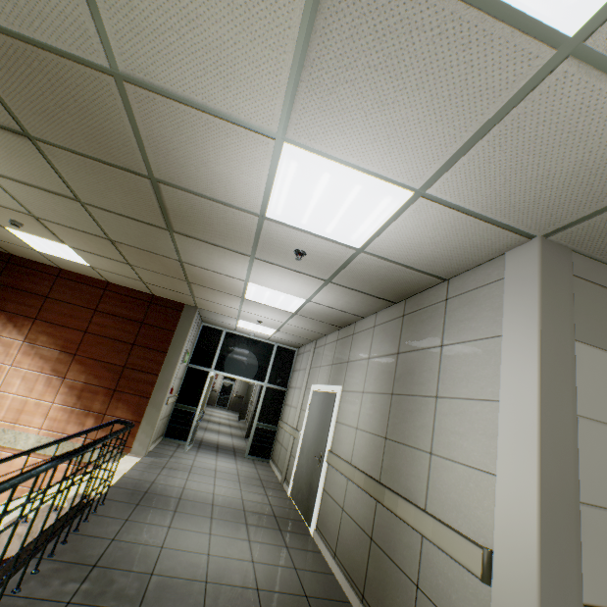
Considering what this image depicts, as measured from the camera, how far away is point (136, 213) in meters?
3.47

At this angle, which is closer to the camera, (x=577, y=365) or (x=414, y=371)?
(x=577, y=365)

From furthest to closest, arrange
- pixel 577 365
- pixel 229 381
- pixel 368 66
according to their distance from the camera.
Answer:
pixel 229 381 → pixel 577 365 → pixel 368 66

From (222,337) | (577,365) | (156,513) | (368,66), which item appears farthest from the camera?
(222,337)

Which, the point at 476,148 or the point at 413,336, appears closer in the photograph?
the point at 476,148

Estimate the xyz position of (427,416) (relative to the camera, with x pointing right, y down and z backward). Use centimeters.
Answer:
(116, 106, -297)

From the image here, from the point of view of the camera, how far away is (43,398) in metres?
6.32

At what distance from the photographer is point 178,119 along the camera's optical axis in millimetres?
2028

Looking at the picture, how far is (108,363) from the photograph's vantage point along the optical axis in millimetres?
6744

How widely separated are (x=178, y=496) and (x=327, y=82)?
5.61 meters

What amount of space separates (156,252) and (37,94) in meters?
2.52

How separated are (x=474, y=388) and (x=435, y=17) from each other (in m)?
2.37

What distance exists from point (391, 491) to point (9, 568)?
327 cm

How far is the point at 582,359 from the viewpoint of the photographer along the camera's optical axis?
84.7 inches

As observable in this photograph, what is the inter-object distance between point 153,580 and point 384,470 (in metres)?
2.38

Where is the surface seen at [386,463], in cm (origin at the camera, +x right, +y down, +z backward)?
(89, 171, -338)

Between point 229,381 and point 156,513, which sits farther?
point 229,381

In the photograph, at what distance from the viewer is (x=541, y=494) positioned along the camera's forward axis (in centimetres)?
180

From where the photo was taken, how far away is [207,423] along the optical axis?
13.7 meters

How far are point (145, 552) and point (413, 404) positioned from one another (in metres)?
3.11

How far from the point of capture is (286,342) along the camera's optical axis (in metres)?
9.20

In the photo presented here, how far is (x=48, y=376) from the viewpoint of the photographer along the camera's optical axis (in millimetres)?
6433

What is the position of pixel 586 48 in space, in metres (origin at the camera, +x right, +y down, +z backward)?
(1.11, -1.00, -1.21)
